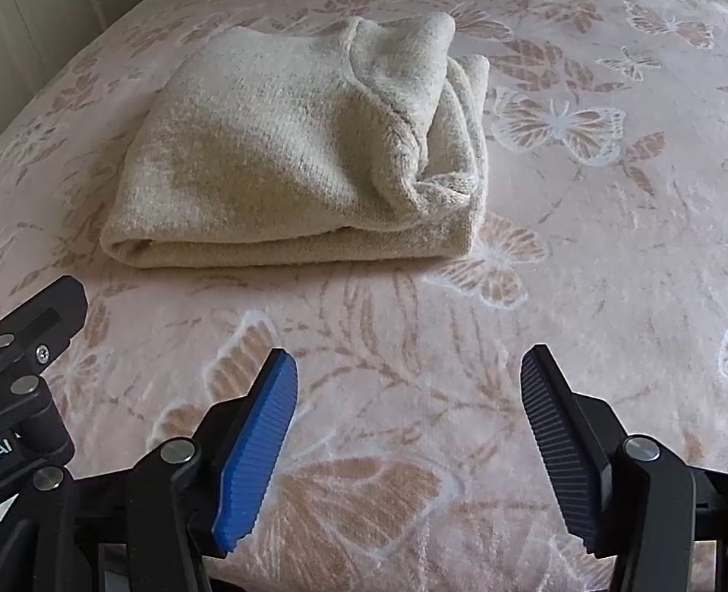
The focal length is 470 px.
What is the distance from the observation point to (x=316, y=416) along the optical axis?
0.754 feet

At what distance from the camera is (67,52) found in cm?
116.5

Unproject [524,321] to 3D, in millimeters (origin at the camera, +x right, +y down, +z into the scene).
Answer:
(85, 15, 239)

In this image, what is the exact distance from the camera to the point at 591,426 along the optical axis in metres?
0.09

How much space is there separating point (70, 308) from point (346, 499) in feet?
0.47

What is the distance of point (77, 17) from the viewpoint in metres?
1.16

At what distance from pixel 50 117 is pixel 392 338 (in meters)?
0.58

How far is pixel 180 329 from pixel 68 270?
0.14 meters

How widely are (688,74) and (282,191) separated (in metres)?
0.42

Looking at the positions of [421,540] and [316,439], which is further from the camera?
[316,439]

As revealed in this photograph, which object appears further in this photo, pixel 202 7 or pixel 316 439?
pixel 202 7

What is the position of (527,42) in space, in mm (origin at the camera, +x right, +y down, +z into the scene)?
(166, -259, 412)

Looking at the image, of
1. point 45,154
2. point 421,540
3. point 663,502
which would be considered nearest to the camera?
point 663,502

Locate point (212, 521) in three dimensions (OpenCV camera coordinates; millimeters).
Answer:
(-26, 39, 71)

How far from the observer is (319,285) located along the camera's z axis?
27.5cm

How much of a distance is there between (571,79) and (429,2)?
25.1cm

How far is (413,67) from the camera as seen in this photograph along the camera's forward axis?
27.8cm

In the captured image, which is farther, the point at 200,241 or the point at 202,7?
the point at 202,7

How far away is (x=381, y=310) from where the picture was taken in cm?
25.8

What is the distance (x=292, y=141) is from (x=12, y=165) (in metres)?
0.45

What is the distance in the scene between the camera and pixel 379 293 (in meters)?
0.27

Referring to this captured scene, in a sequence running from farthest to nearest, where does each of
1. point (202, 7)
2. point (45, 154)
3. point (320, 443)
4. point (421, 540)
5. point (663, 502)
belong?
1. point (202, 7)
2. point (45, 154)
3. point (320, 443)
4. point (421, 540)
5. point (663, 502)

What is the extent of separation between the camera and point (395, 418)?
0.22 meters
